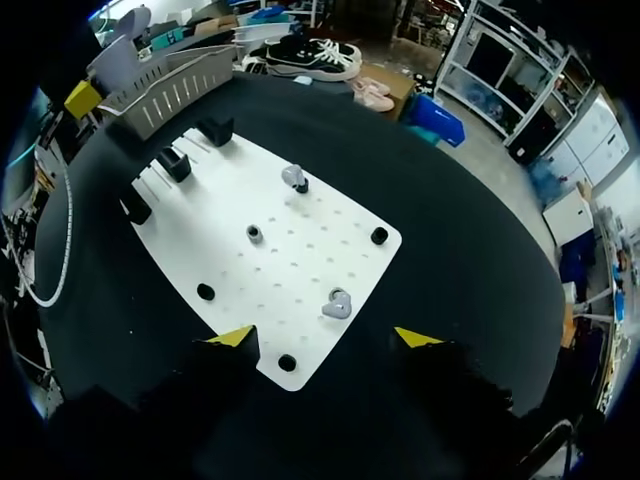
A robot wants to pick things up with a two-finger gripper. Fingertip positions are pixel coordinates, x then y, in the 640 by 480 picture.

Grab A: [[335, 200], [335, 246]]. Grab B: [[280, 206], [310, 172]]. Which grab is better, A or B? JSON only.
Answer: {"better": "B", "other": "misses"}

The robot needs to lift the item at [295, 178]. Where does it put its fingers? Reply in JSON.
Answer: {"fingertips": [[267, 187], [324, 191]]}

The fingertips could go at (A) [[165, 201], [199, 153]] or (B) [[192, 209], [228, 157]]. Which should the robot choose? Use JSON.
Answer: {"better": "A", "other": "misses"}

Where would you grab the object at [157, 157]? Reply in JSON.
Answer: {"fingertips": [[163, 184], [191, 157]]}

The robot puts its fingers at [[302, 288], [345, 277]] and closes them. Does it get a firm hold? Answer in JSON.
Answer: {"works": false, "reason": "slips"}

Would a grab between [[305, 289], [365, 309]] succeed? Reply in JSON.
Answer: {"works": true}

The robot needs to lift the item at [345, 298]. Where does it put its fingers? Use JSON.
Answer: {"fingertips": [[318, 288], [348, 332]]}

